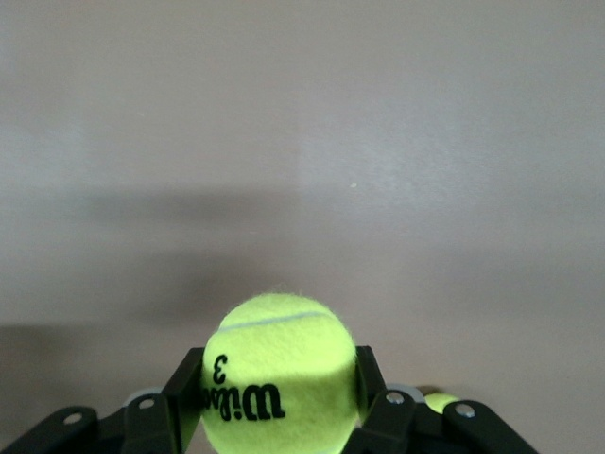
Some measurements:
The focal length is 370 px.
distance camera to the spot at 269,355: 12.2 cm
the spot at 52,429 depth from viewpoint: 9.9 cm
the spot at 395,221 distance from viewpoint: 35.5 cm
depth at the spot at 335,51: 33.7 cm
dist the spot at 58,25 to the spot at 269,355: 37.4 cm
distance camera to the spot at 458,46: 33.9 cm
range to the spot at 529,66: 34.2 cm
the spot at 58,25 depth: 33.0 cm
